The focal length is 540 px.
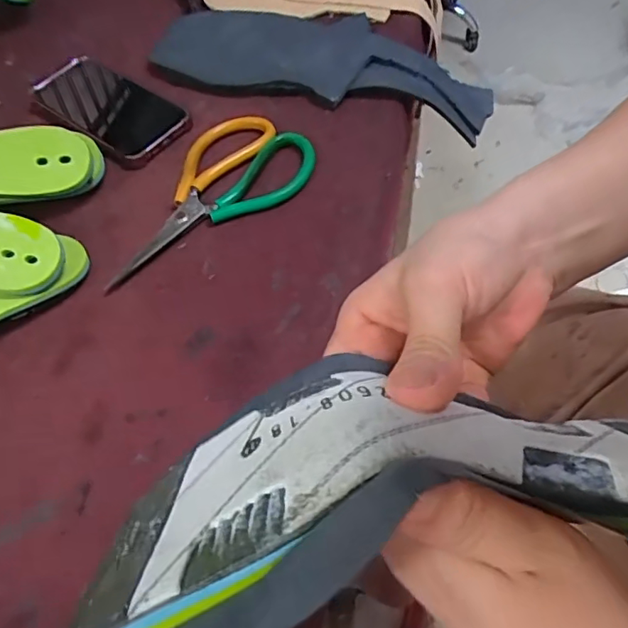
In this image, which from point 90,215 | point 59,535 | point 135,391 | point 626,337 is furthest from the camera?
point 90,215

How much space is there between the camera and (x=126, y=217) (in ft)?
1.448

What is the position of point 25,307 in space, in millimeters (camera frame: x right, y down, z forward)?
(-197, -5, 371)

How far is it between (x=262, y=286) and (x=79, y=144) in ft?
0.626

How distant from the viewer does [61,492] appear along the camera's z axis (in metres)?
0.320

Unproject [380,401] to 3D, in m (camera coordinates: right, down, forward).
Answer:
(0.022, 0.028, 0.176)

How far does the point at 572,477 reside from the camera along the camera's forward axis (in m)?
0.171

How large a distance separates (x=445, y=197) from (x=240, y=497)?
4.264ft

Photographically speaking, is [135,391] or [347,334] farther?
[135,391]

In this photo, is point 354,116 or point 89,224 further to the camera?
point 354,116

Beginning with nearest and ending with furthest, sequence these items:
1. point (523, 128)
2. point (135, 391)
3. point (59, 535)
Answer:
1. point (59, 535)
2. point (135, 391)
3. point (523, 128)

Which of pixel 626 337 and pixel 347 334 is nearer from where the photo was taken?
pixel 347 334

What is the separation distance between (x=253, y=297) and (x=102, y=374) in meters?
0.113

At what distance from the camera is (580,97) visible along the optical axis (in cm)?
143.9

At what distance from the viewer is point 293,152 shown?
0.450m

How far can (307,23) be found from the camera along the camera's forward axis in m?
0.538

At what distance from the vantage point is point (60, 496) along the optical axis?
1.048 ft

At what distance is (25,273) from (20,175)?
0.093 metres

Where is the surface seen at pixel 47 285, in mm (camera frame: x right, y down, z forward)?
(-184, -19, 374)

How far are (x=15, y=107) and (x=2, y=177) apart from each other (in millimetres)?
147

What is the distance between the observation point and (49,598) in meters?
0.289

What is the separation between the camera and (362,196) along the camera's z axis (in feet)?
1.420

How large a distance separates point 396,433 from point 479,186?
1312 millimetres
